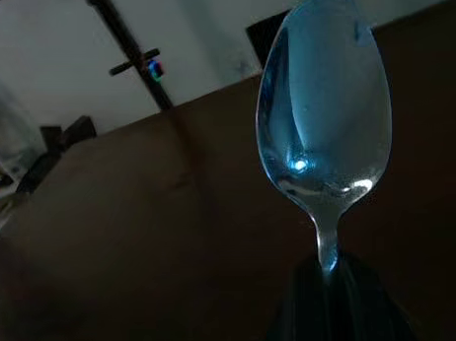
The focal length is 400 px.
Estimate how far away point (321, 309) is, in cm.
8.0
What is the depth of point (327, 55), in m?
0.12
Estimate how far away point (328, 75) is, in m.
0.12
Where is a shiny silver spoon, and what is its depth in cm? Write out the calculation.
Pixel: (325, 112)
Opposite edges: (257, 135), (390, 135)
Size in the image = 390 - 257 = 133 px
Physical size: about 4.1 cm
Depth = focal length * physical size / size in the image = 400 * 4.1 / 133 = 12.3 cm
